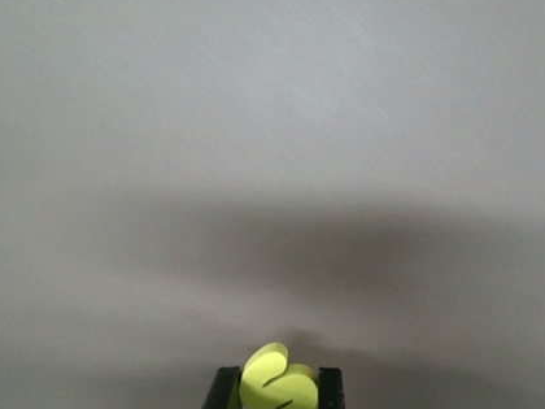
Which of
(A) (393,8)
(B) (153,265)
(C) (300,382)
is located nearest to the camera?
(C) (300,382)

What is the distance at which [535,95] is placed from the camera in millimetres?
170

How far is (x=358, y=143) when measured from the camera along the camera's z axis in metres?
0.179

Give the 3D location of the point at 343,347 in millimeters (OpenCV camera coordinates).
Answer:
(27, 54, 189)

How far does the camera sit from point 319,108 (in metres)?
0.179

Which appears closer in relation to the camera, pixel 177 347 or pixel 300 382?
pixel 300 382

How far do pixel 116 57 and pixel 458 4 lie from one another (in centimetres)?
12.3

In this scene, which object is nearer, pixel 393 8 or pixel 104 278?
pixel 393 8

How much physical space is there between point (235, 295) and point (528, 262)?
10.9 centimetres

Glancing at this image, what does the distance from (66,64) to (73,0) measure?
0.023 metres

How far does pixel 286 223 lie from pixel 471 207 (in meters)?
0.068

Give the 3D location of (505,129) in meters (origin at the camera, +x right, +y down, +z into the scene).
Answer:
(0.083, -0.027, 0.172)

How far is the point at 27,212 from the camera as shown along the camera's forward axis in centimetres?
19.7

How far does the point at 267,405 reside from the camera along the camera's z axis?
153mm

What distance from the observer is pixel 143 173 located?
190mm

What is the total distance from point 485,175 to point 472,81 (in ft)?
0.111

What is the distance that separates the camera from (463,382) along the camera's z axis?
0.185 metres

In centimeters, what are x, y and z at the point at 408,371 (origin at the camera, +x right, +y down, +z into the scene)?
(5.2, 6.4, 18.7)

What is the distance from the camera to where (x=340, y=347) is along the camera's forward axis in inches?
7.44

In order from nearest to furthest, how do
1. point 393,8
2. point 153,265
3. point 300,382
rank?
point 300,382, point 393,8, point 153,265

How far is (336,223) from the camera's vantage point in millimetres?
184

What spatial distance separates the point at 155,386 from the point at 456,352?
0.383ft
